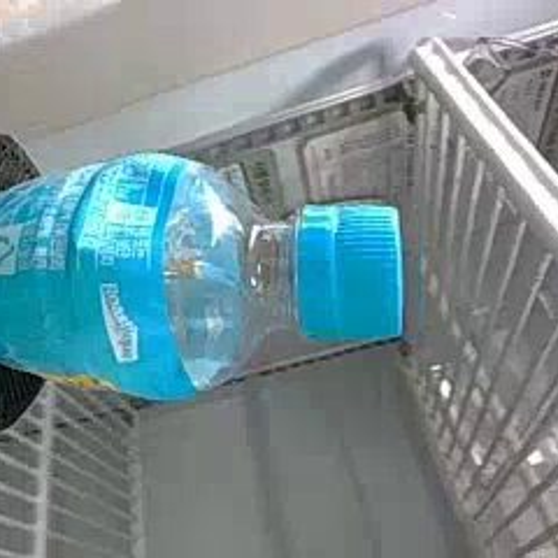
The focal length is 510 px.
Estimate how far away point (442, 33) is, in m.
0.251
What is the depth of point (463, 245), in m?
0.251
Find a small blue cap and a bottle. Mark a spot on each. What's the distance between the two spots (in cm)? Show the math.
Small blue cap: at (349, 256), depth ≈ 11.2 cm
Bottle: at (112, 275), depth ≈ 10.8 cm
Gap across the image ≈ 5.2 cm
Depth gap = 11.2 - 10.8 = 0.4 cm
Distance = sqrt(gap across the image^2 + depth gap^2) = sqrt(5.2^2 + 0.4^2) = 5.2 cm
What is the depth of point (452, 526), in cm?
41.9
